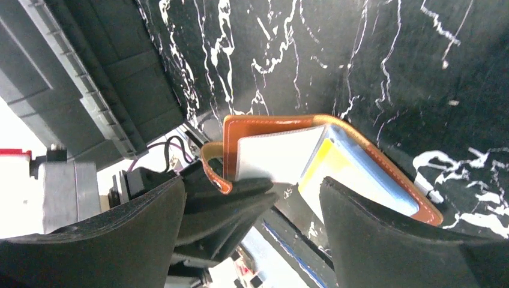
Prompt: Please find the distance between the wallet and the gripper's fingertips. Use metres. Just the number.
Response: 0.048

